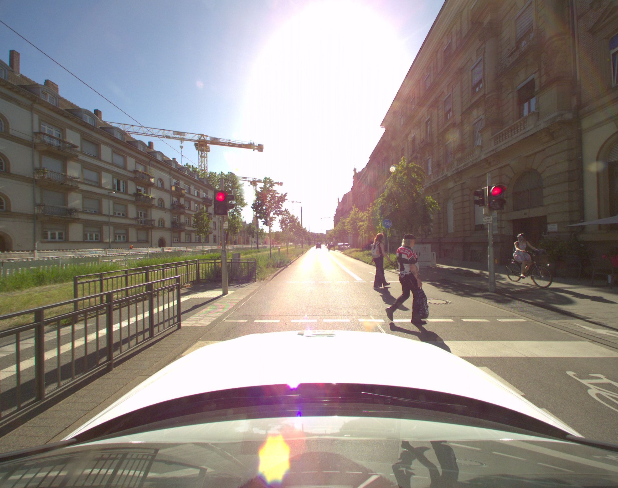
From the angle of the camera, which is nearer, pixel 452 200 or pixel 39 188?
pixel 452 200

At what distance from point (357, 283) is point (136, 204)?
116 feet

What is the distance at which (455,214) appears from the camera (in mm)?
17440

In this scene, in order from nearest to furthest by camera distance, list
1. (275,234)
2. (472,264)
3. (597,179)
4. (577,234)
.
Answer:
(597,179), (577,234), (472,264), (275,234)

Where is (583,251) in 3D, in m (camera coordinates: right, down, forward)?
(10.13, 0.31, 8.68)

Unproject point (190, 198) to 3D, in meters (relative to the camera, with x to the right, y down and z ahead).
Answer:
(-24.15, -8.62, 45.44)

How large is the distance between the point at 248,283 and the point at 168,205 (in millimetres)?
37852

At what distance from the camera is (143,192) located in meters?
34.1

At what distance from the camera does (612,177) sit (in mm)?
8394

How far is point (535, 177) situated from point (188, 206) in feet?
162

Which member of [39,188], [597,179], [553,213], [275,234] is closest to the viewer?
[597,179]

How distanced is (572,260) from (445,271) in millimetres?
4451

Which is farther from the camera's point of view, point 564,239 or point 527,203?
point 527,203

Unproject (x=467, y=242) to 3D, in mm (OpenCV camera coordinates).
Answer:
(10921, -19, 16423)

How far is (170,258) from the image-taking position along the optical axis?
868 inches

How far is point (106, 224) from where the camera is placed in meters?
27.5

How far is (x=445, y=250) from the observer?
1904 centimetres

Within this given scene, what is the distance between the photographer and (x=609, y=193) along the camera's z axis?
8406mm

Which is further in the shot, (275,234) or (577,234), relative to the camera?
(275,234)

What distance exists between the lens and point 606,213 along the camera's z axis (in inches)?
333

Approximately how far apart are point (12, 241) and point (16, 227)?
1.18 m

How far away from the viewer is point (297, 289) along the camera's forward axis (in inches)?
306

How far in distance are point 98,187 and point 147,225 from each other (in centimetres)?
749
